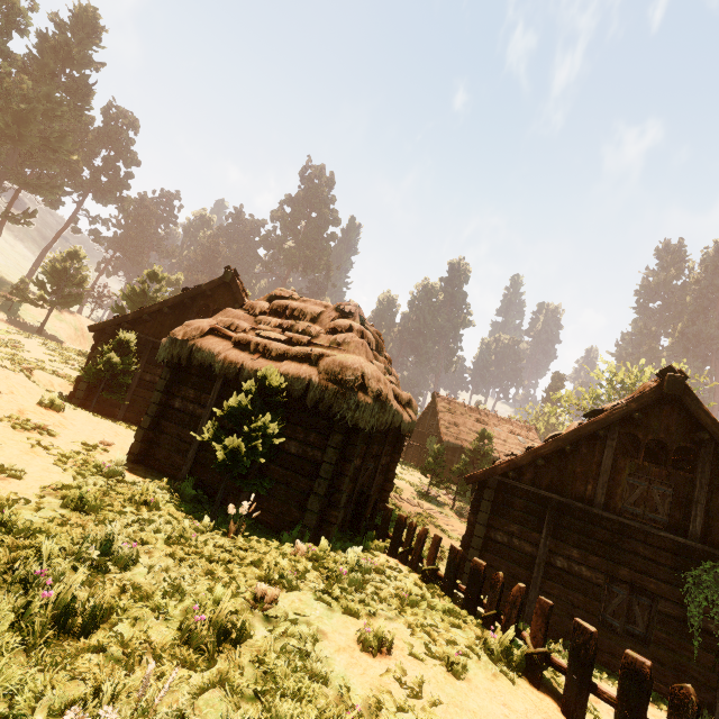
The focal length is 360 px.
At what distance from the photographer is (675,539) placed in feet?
29.8

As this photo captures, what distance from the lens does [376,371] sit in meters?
9.09

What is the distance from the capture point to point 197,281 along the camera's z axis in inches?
2665

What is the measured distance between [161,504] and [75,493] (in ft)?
5.26

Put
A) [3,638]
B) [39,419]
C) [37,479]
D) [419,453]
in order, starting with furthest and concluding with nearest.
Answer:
[419,453] → [39,419] → [37,479] → [3,638]

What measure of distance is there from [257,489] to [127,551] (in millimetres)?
3701

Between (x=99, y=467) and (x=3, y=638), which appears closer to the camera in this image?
(x=3, y=638)

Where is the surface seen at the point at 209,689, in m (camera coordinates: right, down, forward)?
(-1.38, 3.03, 3.30)

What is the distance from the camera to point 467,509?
29266 mm

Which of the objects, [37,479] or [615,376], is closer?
[37,479]

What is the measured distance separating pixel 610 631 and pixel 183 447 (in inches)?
482

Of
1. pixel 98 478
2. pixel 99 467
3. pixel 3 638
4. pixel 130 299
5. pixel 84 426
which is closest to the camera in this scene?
pixel 3 638

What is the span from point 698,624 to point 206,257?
253ft

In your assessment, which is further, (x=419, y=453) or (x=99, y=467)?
(x=419, y=453)

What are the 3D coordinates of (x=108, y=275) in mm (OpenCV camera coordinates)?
(-45486, -15162, 65125)

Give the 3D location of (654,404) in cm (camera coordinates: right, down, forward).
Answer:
(854, 132, 1041)

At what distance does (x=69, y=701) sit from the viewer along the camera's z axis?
2756mm

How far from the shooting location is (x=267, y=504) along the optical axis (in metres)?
8.88

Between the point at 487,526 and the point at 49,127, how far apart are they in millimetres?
58857

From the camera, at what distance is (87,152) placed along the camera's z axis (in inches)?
1959

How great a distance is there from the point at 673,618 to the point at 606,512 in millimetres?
2576

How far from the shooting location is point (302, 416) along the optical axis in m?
9.14

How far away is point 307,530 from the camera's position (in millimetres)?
8000
